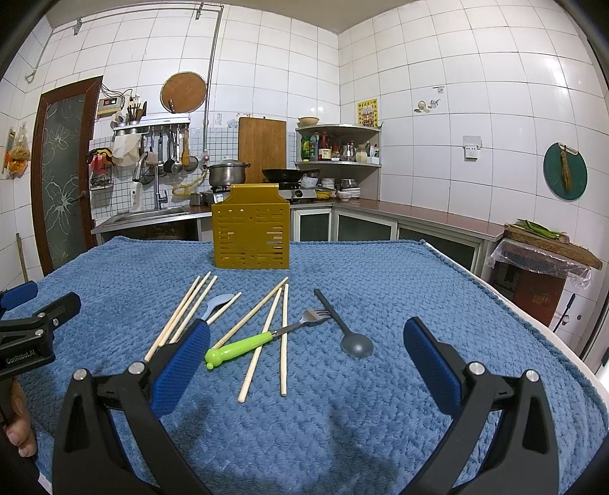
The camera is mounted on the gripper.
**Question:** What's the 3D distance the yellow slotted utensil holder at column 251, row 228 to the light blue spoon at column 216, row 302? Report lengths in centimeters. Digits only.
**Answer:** 17.1

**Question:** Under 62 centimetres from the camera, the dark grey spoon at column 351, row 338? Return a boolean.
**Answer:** True

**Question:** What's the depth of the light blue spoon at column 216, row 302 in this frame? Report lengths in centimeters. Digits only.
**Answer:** 30.8

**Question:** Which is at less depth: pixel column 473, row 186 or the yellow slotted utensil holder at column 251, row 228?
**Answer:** yellow slotted utensil holder at column 251, row 228

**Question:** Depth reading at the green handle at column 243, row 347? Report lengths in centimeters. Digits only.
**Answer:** 22.4

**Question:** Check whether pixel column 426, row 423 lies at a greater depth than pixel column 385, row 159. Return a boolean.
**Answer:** False

